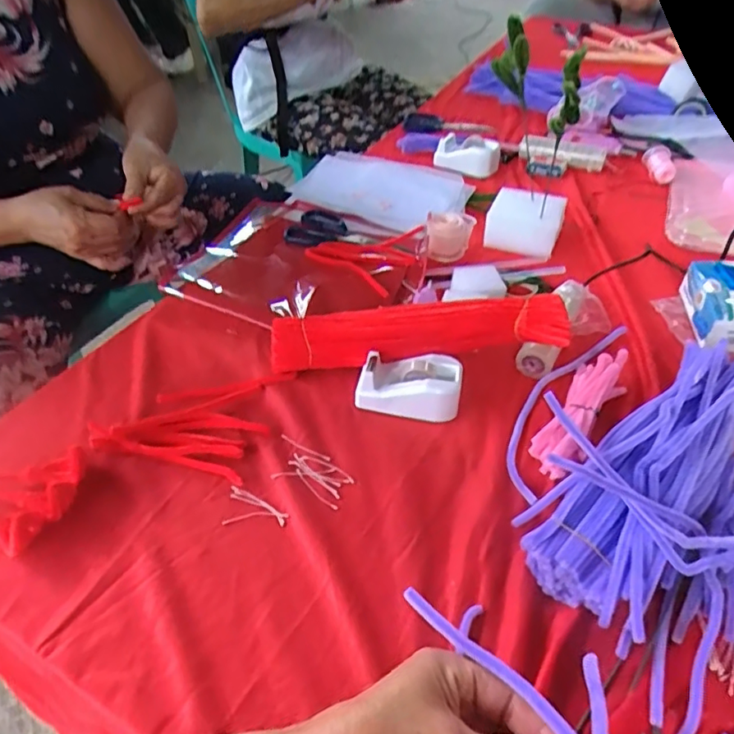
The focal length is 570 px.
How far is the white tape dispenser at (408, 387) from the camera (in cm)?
55.6
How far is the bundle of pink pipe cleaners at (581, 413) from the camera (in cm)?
54.0
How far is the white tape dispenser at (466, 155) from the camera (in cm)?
91.5
